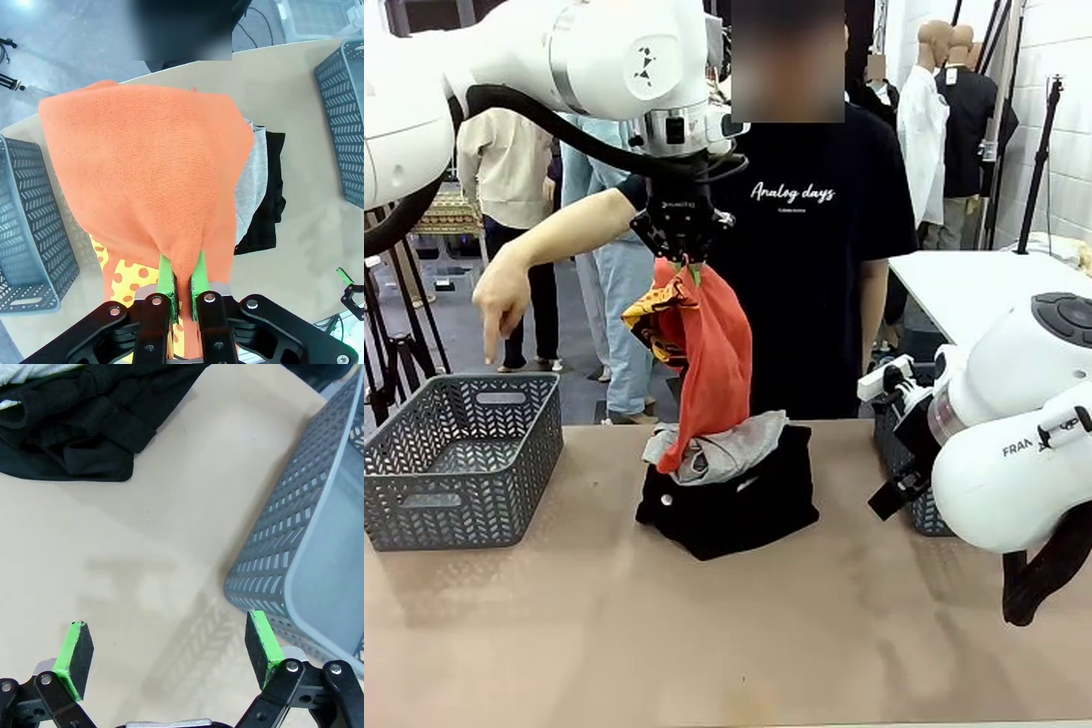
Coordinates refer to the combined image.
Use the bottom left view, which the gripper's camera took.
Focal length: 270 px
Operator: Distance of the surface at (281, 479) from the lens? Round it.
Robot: ~0.28 m
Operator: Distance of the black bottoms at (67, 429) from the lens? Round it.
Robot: ~0.20 m
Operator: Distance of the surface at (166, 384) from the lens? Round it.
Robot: ~0.21 m
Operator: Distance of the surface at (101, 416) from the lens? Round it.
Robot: ~0.19 m
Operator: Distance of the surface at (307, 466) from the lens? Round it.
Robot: ~0.22 m
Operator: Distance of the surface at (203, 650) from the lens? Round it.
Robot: ~0.25 m
